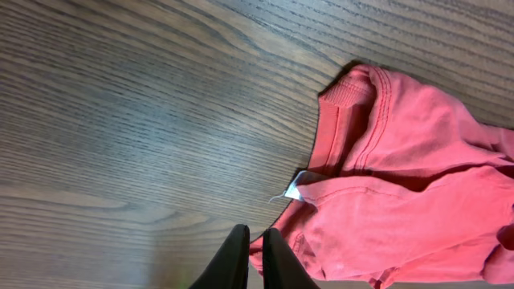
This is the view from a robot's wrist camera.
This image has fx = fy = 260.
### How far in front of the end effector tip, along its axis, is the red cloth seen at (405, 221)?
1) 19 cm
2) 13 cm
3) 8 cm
2)

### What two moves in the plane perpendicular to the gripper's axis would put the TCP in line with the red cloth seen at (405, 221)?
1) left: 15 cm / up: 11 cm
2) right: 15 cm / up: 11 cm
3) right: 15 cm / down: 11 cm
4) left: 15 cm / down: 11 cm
3)

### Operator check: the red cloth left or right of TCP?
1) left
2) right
2)

